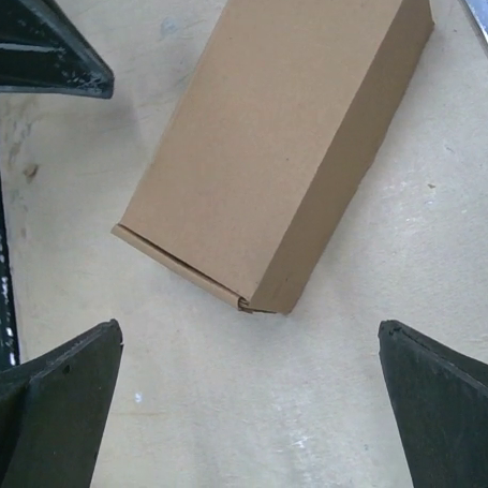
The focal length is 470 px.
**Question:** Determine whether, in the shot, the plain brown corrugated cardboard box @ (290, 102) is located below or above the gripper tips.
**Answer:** above

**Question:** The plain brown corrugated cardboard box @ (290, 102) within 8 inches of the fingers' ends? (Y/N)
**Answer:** Y

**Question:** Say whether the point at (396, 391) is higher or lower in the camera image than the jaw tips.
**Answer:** lower

